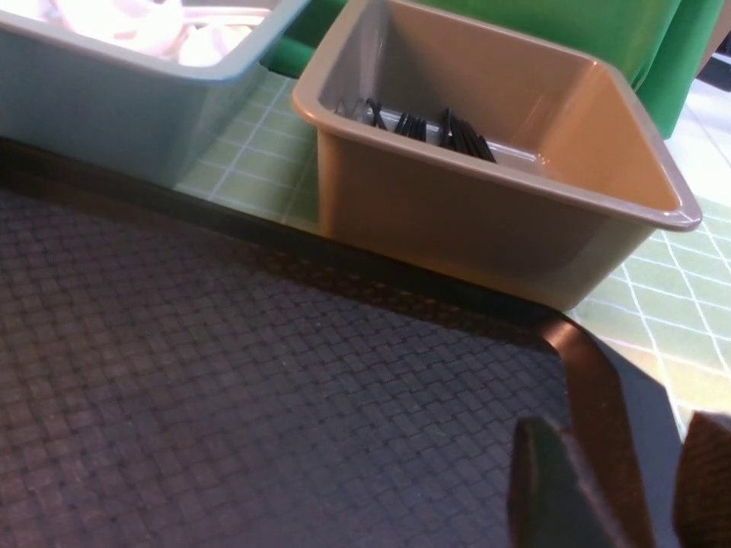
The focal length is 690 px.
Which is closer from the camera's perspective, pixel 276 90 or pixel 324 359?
pixel 324 359

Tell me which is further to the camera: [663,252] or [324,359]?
[663,252]

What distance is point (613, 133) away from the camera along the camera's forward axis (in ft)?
1.65

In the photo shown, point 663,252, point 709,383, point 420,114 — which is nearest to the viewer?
point 709,383

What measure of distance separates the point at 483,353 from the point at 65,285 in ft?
0.70

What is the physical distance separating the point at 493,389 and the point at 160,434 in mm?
161

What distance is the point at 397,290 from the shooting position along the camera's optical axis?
1.296 ft

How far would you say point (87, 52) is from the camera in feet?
1.17

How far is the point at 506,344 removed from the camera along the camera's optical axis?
0.38 m

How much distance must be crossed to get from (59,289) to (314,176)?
0.703ft

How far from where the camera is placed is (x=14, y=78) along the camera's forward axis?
0.39 m

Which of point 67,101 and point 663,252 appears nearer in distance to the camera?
point 67,101

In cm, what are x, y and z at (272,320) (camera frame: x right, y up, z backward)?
(-4.7, -2.4, -34.9)

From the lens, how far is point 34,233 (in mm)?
363

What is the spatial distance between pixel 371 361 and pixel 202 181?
19.2 centimetres

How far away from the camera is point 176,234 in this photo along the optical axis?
15.43 inches

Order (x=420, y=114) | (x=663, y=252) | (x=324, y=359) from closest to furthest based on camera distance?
(x=324, y=359)
(x=663, y=252)
(x=420, y=114)

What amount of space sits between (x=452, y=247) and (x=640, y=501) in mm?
179

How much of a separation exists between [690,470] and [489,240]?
0.29 metres

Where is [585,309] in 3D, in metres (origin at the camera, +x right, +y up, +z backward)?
(0.138, -0.022, -0.433)

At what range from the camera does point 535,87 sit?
594 mm

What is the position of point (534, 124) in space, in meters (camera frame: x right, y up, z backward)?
(0.149, 0.132, -0.612)

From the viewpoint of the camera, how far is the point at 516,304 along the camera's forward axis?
393 mm
